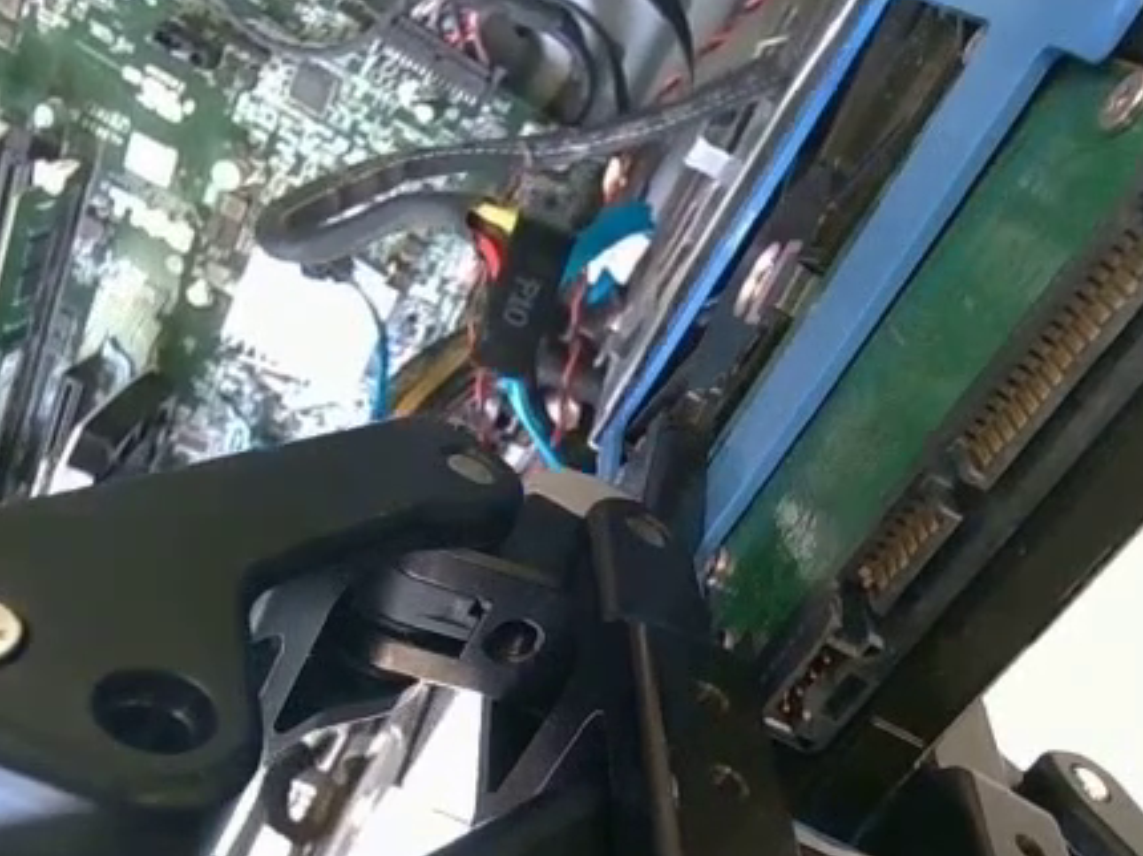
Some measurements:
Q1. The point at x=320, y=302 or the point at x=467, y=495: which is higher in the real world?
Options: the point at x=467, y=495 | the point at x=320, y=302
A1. the point at x=467, y=495

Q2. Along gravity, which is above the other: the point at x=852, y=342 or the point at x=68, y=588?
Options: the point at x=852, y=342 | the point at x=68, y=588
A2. the point at x=68, y=588

